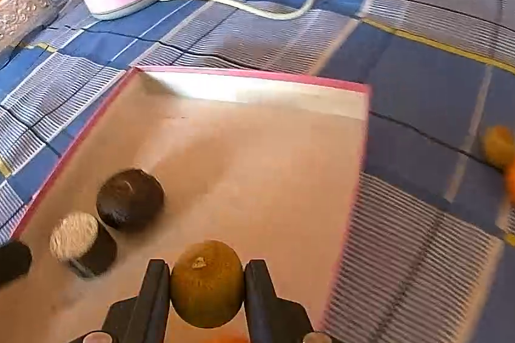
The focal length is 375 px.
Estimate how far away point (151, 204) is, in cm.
22.0
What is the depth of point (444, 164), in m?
0.204
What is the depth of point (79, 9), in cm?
54.4
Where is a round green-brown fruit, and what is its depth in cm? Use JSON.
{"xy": [206, 285], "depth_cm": 10.9}
